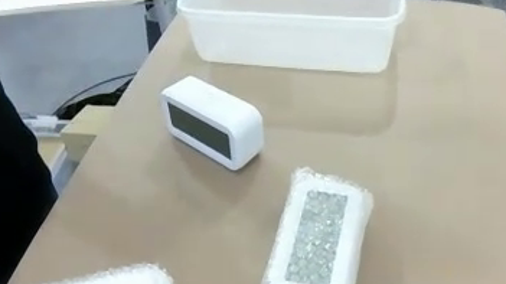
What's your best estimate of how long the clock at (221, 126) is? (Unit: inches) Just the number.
5.5

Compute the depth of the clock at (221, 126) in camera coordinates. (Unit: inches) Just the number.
23.3

